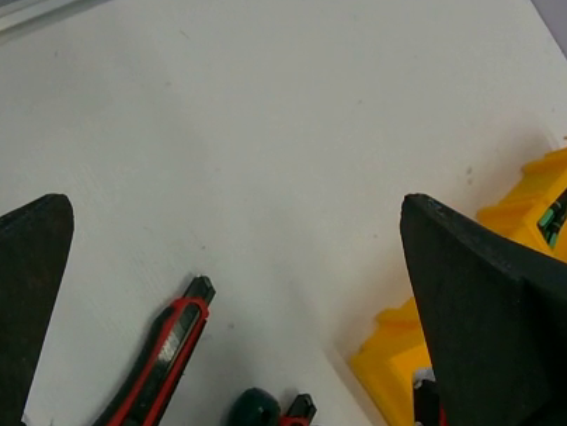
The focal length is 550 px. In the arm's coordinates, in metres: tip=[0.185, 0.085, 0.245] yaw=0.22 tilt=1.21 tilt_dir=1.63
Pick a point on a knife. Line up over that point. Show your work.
Knife: at (148, 378)
Where the gripper would land: (103, 271)
Error right in the picture ≈ 0.033 m
Error up in the picture ≈ -0.070 m
Picture right, in the arm's axes = (cos(yaw), sin(yaw)) = (cos(0.22), sin(0.22)) = (0.976, 0.218)
Picture up, in the arm's axes = (-sin(yaw), cos(yaw)) = (-0.218, 0.976)
Move = error right × picture right + error up × picture up = 0.033 × (0.976, 0.218) + (-0.070) × (-0.218, 0.976) = (0.047, -0.061) m
Target = tip + move = (0.185, 0.085) + (0.047, -0.061) = (0.232, 0.024) m
Distance to move = √(0.047² + (-0.061)²) = 0.077 m
Lined up before moving (within 0.02 m)? 0.077 ≥ 0.02, so no
